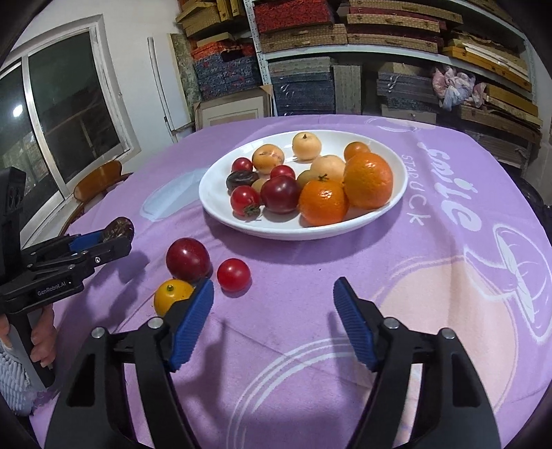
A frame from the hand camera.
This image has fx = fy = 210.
What's the distance from my viewpoint to the red cherry tomato at column 234, row 275?
About 0.158 meters.
At what distance from the camera does the small yellow-orange fruit at column 171, row 295 appear?
About 0.137 meters.
For this photo, is the spot at pixel column 246, row 391 or the dark red plum at column 188, row 259 closer to the camera?
The spot at pixel column 246, row 391.
How far does the purple cloth at column 311, row 311 sit from the spot at pixel column 215, row 403?
About 0.098 meters.
I'd like the distance from the camera to the purple cloth at column 311, row 311.
About 0.147 meters.
Give me the direct distance from the spot at pixel column 275, row 386 to the small yellow-orange fruit at column 171, row 295.
About 0.096 meters.
Which sits in front relative to the camera, the spot at pixel column 385, row 135 or the spot at pixel column 198, row 232?
The spot at pixel column 198, row 232.
